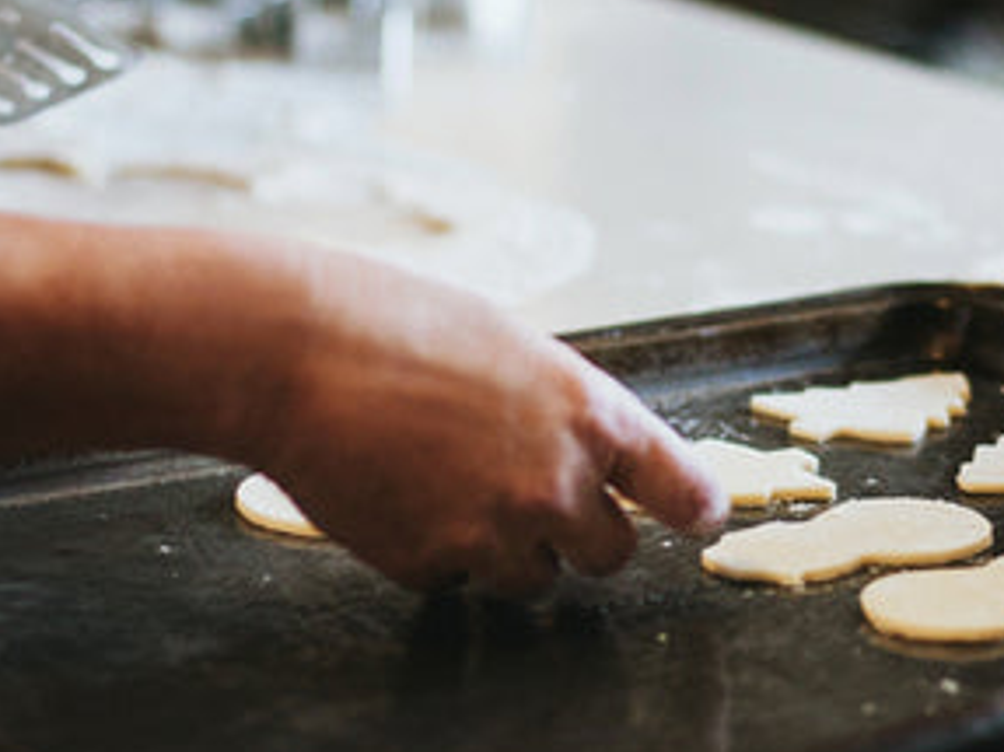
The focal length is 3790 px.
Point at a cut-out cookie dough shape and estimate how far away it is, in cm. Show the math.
Location: (851, 540)
Edge pixels: (704, 561), (988, 522)
Apparent size = sqrt((988 - 704)^2 + (561 - 522)^2) = 287 px
Real size: about 8.0 cm
Depth = focal length * real size / apparent size = 3790 * 8.0 / 287 = 105.6 cm
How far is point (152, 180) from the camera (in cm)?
156.8
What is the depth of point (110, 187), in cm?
154.8
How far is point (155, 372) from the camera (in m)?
0.925
